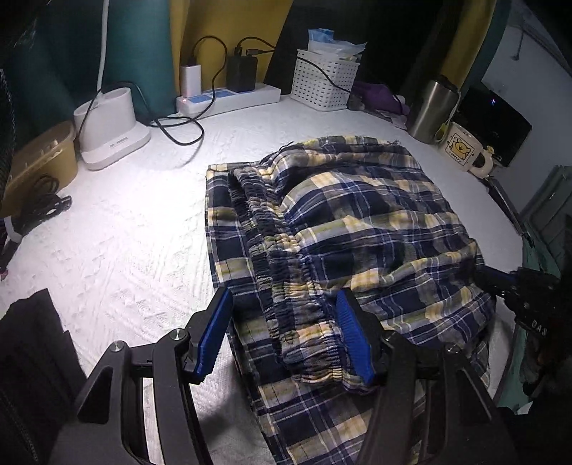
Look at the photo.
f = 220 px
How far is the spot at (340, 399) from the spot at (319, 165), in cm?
16.7
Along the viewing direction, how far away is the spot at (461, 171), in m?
0.361
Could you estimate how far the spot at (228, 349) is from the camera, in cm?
11.6
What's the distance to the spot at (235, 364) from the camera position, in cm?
11.1
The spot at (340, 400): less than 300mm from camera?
Yes
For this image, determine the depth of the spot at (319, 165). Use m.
0.166
